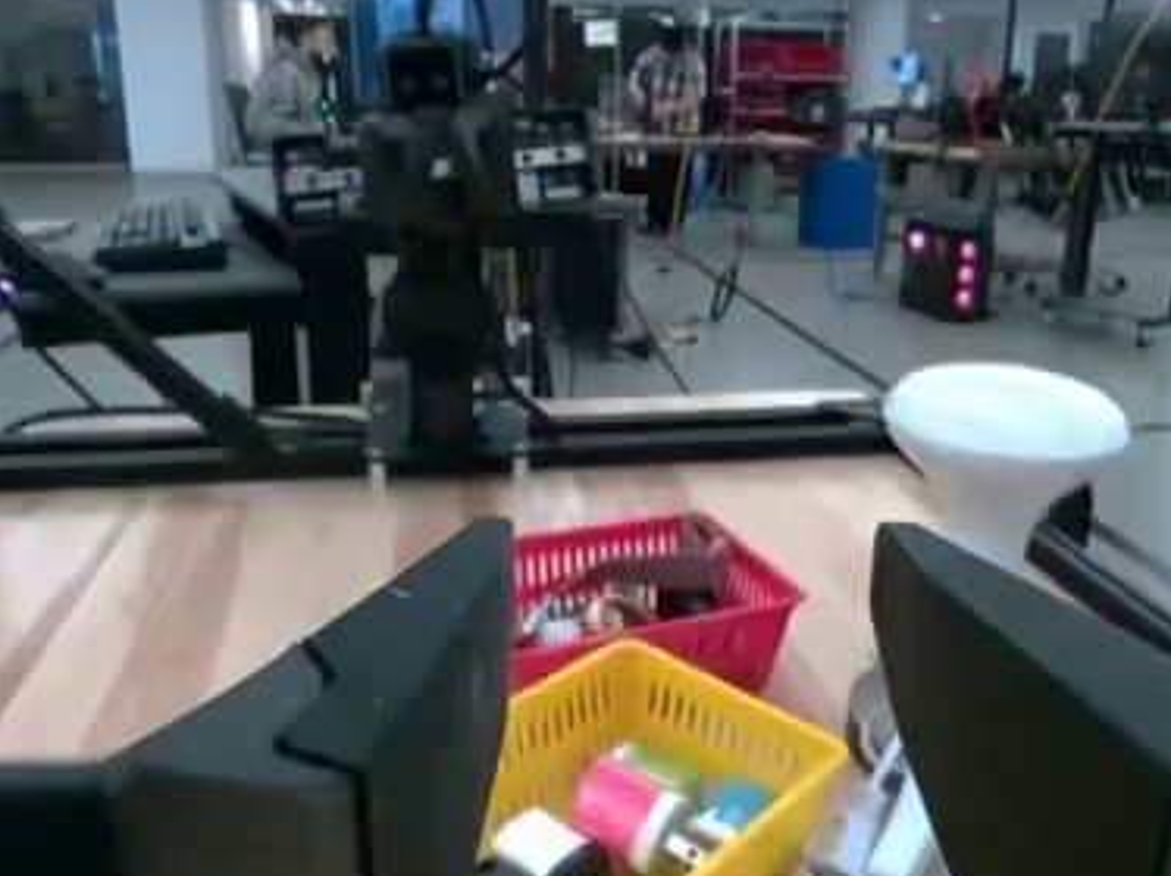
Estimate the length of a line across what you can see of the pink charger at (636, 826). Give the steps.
True size ≈ 2.8 cm
Endpoints: (618, 855), (663, 787)
Size in the image = √((663 - 618)² + (855 - 787)²) = 82 px
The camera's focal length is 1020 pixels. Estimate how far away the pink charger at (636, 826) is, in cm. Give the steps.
Depth = focal length · true size / size in the image = 1020 · 2.8 / 82 = 34.8 cm
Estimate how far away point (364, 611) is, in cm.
8.2
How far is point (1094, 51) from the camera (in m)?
4.551
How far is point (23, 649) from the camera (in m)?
0.530
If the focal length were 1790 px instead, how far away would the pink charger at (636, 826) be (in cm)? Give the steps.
Depth = focal length · true size / size in the image = 1790 · 2.8 / 82 = 61.1 cm
